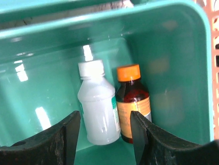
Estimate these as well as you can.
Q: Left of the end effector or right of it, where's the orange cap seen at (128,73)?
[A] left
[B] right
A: [B] right
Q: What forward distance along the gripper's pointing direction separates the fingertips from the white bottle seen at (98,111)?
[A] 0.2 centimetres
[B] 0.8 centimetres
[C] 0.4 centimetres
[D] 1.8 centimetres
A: [D] 1.8 centimetres
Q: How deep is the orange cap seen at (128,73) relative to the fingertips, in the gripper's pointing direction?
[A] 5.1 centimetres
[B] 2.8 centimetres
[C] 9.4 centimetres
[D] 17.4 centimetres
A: [A] 5.1 centimetres
